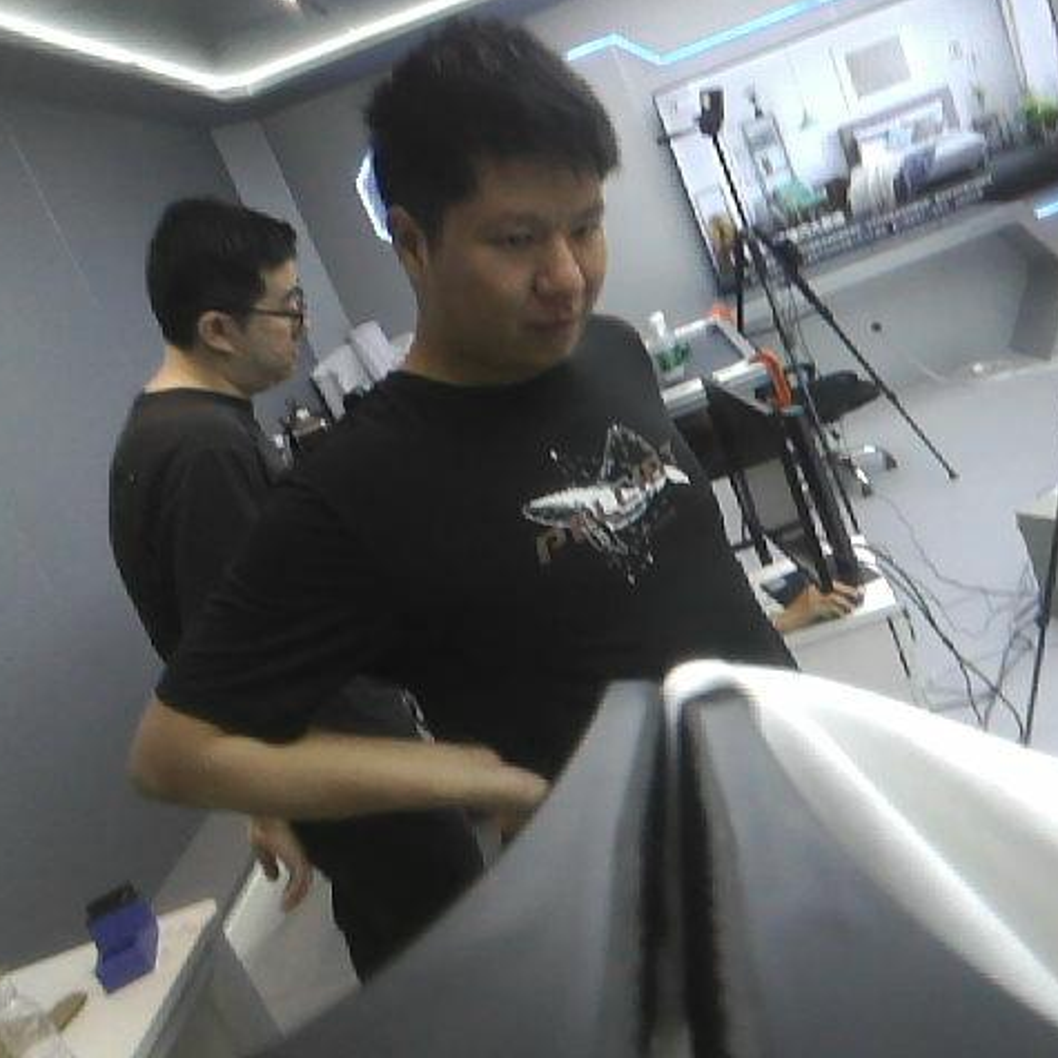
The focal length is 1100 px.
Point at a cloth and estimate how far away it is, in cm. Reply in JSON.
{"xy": [194, 473], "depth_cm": 109.7}
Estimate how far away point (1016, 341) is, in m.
4.234
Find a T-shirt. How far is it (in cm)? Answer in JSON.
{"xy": [506, 551], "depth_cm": 73.5}
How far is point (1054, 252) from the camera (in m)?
4.062
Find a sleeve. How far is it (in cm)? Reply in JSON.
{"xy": [299, 618], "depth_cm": 71.5}
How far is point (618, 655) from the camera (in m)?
0.770
